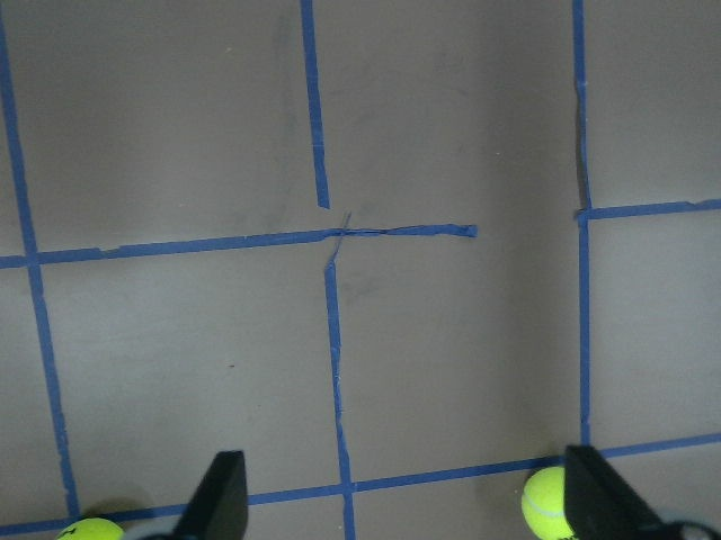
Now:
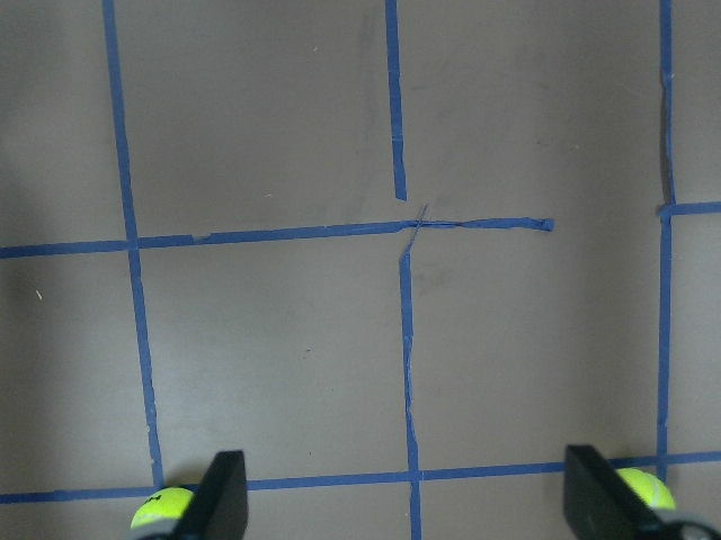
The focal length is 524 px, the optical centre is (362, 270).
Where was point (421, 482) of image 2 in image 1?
[354, 493]
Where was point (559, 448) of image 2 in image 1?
[488, 450]
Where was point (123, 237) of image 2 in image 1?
[21, 252]
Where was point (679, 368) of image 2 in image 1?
[599, 367]
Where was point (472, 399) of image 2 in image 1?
[402, 408]
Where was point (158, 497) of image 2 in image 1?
[72, 531]
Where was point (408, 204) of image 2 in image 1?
[331, 212]
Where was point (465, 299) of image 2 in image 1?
[392, 307]
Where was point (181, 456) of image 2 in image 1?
[98, 484]
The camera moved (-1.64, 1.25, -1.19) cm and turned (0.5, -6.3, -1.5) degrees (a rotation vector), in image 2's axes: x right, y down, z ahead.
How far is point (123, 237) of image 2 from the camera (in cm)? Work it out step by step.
Match in image 1: (21, 252)
Lens distortion: small
With the camera's turn undone = (21, 252) rotated by (-0.5, 6.3, 1.5) degrees = (98, 250)
Disparity in x = 98 - 123 = -25 px
Pixels from centre = 98 - 362 = -264 px
Depth = (focal length * move right - pixels from centre * move ahead) / disparity = (524 * (-1.64) - (-264) * (-1.19)) / (-25) = (-859.36 - 314.16) / (-25) = -1173.52 / (-25) = 46.9 cm
